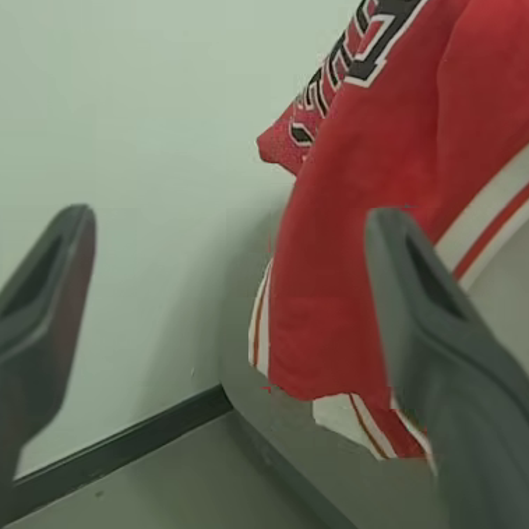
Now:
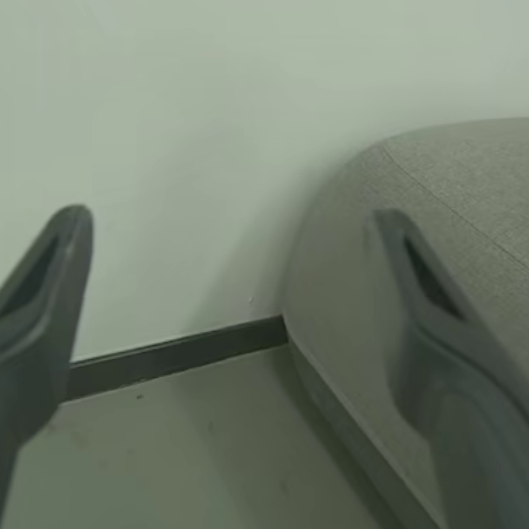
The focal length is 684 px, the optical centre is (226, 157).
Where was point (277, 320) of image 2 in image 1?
[218, 390]
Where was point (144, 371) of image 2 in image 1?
[101, 466]
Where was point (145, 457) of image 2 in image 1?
out of view
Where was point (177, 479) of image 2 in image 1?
out of view
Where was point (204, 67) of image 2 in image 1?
[98, 172]
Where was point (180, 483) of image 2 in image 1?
out of view
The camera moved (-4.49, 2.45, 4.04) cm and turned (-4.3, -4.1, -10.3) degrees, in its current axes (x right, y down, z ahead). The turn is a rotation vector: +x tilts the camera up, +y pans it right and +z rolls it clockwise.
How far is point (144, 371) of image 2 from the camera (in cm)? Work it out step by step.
In image 1: (101, 466)
Lens distortion: small
Without the rotation = (101, 466) rotated by (4.3, 4.1, 10.3) degrees = (107, 381)
Shift in x = 107 - 144 = -37 px
Pixels from centre = 107 - 226 = -119 px
Depth = (focal length * move right - pixels from centre * move ahead) / shift = (684 * (-4.49) - (-119) * 4.04) / (-37) = (-3071.16 - (-480.76)) / (-37) = -2590.4 / (-37) = 70.0 cm
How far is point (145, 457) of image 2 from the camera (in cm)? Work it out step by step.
In image 1: out of view, so can't triangulate
Estimated depth ~ 62.3 cm
